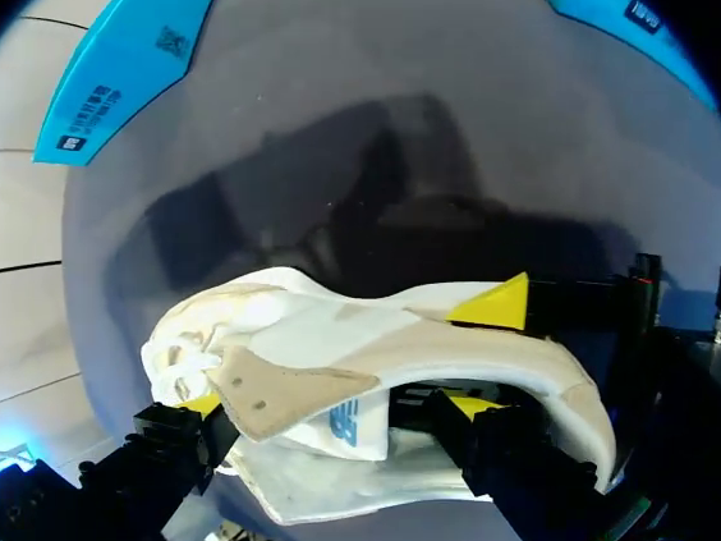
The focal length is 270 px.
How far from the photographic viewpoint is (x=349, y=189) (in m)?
0.17

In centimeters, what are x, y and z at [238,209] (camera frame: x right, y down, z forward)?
(-9.5, -5.0, 19.4)

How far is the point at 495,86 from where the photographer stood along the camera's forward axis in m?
0.14

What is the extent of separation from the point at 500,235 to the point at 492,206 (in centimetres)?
1.8

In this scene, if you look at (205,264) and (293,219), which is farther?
(205,264)

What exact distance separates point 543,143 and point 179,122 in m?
0.33

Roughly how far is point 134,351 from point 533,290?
1.426 feet

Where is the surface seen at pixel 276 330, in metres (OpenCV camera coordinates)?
(-0.033, 0.024, 0.102)

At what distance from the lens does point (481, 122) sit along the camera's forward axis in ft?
0.48

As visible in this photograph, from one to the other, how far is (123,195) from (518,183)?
42.4cm

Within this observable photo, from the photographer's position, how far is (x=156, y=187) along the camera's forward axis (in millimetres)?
222

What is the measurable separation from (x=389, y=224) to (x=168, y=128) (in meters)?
0.27

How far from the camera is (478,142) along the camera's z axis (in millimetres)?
148

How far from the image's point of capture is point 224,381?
8.0 centimetres

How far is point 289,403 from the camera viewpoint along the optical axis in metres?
0.07

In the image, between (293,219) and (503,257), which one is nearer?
(503,257)

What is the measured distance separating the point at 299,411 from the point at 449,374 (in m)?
0.05

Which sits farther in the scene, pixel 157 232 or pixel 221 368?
pixel 157 232

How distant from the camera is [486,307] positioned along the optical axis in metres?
0.10

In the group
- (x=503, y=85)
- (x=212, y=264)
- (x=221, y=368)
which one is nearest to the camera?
(x=221, y=368)

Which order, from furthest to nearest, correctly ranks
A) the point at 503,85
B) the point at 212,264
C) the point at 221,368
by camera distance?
the point at 212,264 → the point at 503,85 → the point at 221,368

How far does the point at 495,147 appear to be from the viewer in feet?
0.48

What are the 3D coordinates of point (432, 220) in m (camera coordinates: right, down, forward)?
(0.044, -0.031, 0.160)
